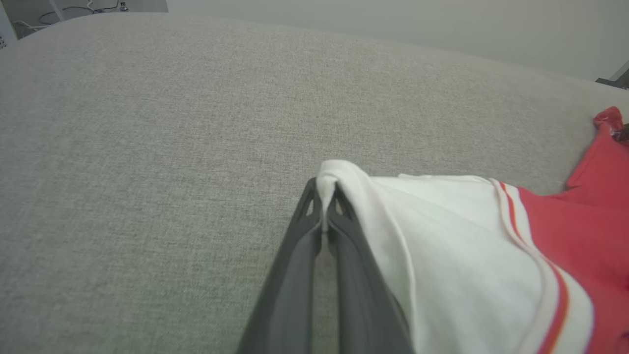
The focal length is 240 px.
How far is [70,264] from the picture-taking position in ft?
0.340

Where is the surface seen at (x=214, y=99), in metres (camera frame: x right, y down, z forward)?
(-0.077, -0.053, 0.183)

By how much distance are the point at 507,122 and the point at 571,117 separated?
4.06 inches

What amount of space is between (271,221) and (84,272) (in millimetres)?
87

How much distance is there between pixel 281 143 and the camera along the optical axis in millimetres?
162

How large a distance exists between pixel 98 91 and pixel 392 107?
236 mm

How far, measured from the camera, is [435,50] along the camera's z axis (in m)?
0.325

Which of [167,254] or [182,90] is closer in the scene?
[167,254]

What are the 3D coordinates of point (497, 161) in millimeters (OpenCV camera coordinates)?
(138, -5, 177)

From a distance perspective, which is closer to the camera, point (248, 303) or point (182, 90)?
point (248, 303)

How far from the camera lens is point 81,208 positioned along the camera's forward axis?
11.9cm

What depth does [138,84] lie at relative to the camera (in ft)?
0.611

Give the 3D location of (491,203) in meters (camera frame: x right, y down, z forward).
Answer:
(0.109, 0.022, 0.145)

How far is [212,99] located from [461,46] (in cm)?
63.6

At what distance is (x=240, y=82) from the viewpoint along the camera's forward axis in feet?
0.661

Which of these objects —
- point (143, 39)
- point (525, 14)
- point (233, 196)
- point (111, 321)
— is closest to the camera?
point (111, 321)

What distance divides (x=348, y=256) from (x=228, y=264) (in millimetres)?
70

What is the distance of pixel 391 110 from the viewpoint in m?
0.201

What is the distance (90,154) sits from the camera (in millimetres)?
140

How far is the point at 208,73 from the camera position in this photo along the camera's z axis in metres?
0.205

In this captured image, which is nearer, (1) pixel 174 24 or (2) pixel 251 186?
(2) pixel 251 186

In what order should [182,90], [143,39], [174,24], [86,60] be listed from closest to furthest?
[182,90], [86,60], [143,39], [174,24]
